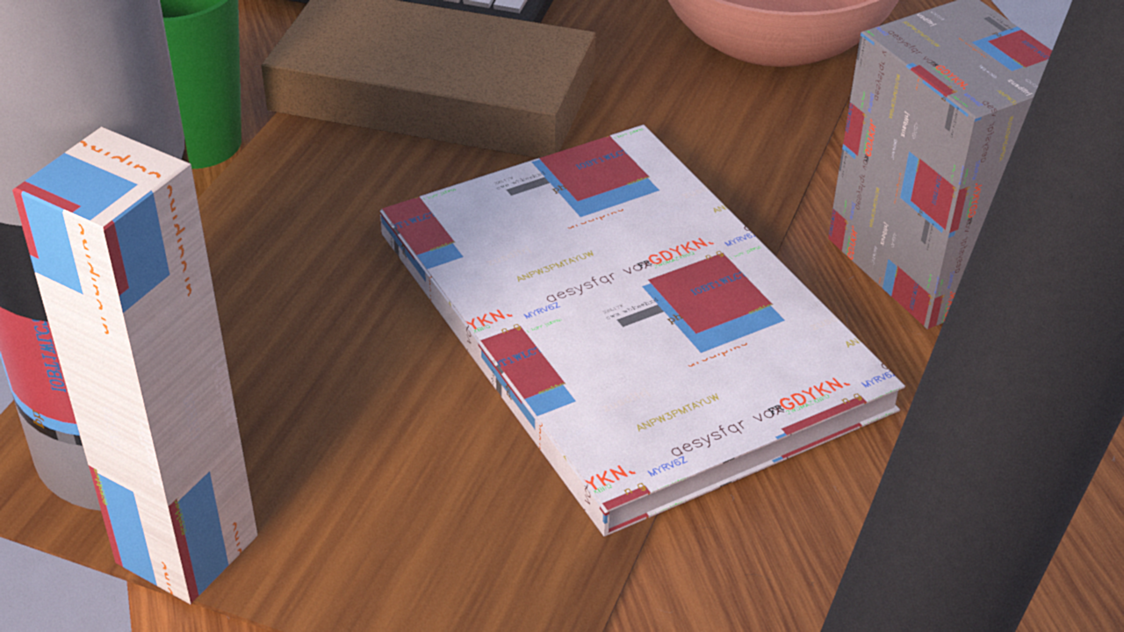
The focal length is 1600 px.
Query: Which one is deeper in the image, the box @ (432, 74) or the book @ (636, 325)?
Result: the box
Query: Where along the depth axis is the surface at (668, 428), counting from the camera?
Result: 69.4 cm
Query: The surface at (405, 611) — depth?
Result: 64.0 cm
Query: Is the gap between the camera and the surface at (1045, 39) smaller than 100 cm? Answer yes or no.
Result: no
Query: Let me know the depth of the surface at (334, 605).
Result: 64.2 cm
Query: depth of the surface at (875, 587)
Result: 38.7 cm
